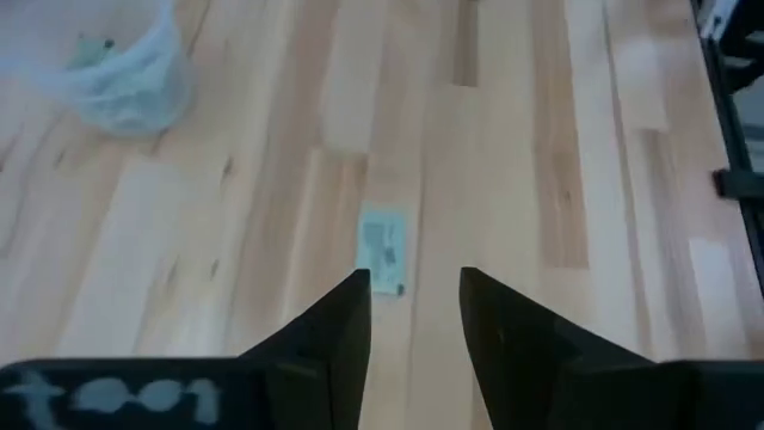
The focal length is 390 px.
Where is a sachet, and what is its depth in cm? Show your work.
Position in the image: (384, 250)
Edges: (379, 292), (387, 211)
Span in pixels = √((387 − 379)² + (292 − 211)²) = 81 px
Physical span ≈ 6.0 cm
Distance = focal length × physical span / span in pixels = 390 × 6.0 / 81 = 28.9 cm
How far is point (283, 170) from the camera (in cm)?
29.3
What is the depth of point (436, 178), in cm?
30.4
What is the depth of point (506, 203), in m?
0.30
